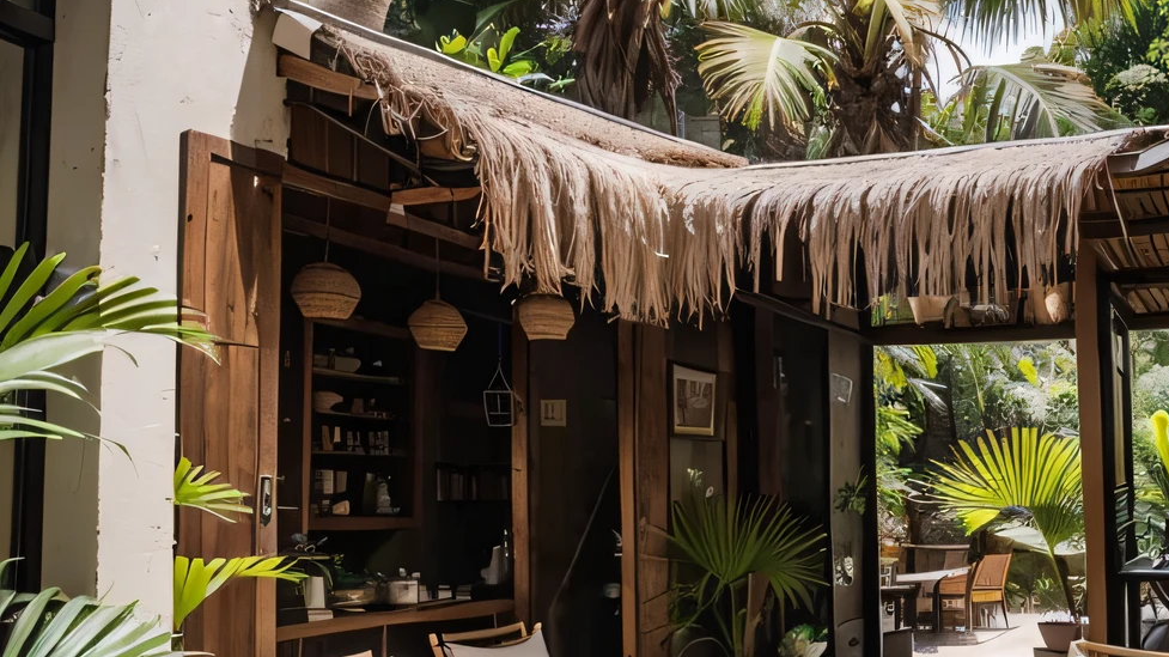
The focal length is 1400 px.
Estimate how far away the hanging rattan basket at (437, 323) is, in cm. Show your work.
Edges: (415, 309), (455, 350)
Physical size: about 23.2 cm
Apparent size = sqrt((455 - 415)^2 + (350 - 309)^2) = 57 px
Distance from the camera = focal length * physical size / apparent size = 1400 * 23.2 / 57 = 569.8 cm
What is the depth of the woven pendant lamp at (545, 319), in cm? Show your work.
Edges: (516, 315), (575, 316)
Physical size: about 24.3 cm
Apparent size = sqrt((575 - 516)^2 + (316 - 315)^2) = 59 px
Distance from the camera = focal length * physical size / apparent size = 1400 * 24.3 / 59 = 576.6 cm
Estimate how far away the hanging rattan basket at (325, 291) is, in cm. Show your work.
Edges: (290, 289), (361, 289)
Physical size: about 26.6 cm
Apparent size = 361 - 290 = 71 px
Distance from the camera = focal length * physical size / apparent size = 1400 * 26.6 / 71 = 524.5 cm
